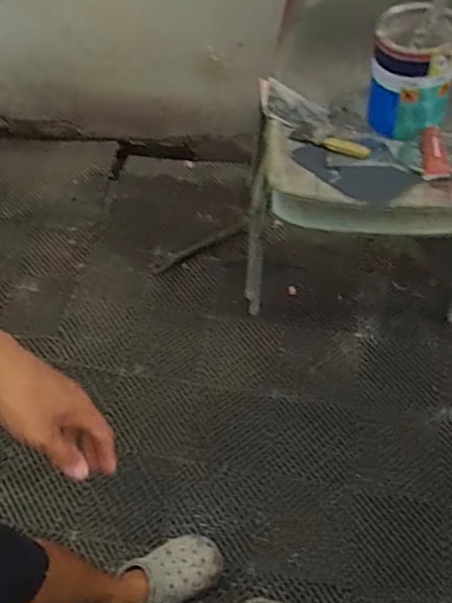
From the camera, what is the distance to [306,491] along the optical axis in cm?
121.4

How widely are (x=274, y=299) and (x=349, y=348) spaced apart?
240 millimetres

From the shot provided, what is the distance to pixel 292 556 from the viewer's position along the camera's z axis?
1.15 meters

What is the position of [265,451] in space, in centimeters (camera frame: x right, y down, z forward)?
(9.5, 36.0, 127.4)

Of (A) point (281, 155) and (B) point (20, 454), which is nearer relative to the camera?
(A) point (281, 155)

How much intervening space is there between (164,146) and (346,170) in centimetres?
92.8

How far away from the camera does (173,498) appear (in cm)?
122.3

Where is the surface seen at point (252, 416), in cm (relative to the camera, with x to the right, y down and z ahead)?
(6.6, 28.5, 132.3)

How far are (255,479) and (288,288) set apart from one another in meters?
0.52

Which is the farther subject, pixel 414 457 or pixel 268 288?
pixel 268 288

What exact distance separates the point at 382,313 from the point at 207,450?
59.4 centimetres

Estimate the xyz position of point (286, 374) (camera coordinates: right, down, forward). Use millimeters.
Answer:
(156, 188, 1376)

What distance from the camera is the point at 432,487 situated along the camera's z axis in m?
1.21

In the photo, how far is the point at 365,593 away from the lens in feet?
3.58

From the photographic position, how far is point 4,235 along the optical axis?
65.82 inches

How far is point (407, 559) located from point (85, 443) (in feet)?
2.90

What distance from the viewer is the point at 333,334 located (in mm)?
1407

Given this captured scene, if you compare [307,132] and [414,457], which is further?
[414,457]

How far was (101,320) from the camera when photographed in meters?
1.49

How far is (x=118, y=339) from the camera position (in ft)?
4.75

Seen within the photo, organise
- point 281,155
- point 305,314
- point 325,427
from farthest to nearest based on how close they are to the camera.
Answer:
point 305,314 > point 325,427 > point 281,155

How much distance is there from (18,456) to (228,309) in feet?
2.11

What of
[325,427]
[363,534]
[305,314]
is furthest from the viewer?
[305,314]
